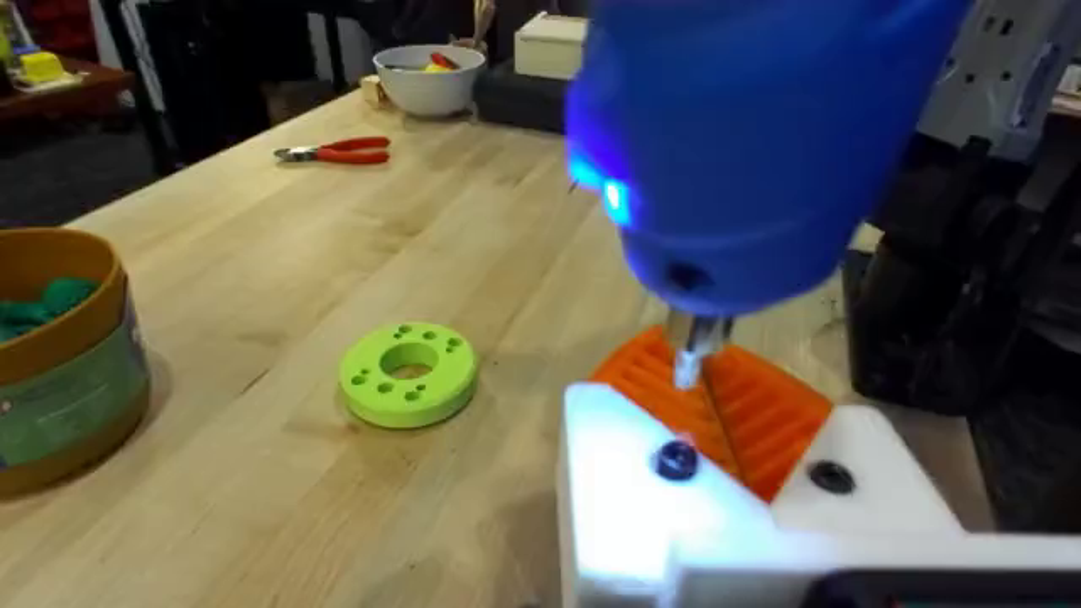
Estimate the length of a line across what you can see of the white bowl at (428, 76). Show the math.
Physical span ≈ 12.1 cm
Edges: (380, 81), (473, 81)
Span in the image = 473 - 380 = 93 px
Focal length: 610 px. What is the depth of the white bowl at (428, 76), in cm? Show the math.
Depth = focal length * physical span / span in the image = 610 * 12.1 / 93 = 79.4 cm
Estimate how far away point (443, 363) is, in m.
0.40
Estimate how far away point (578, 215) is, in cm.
62.4
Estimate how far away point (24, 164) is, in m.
2.92
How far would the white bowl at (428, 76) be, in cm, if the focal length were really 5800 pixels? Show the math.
Depth = focal length * physical span / span in the image = 5800 * 12.1 / 93 = 754.6 cm
